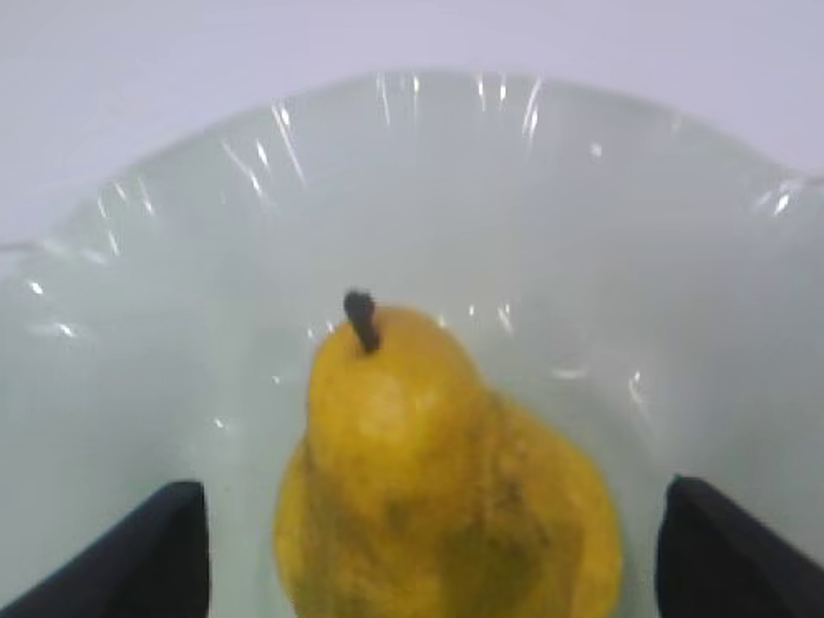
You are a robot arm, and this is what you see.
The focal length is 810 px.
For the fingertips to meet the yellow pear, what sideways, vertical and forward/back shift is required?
0.3 cm to the right / 1.1 cm down / 1.5 cm forward
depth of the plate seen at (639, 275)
21.1 cm
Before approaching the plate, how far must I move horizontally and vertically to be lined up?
5.4 cm to the right / 0.8 cm up
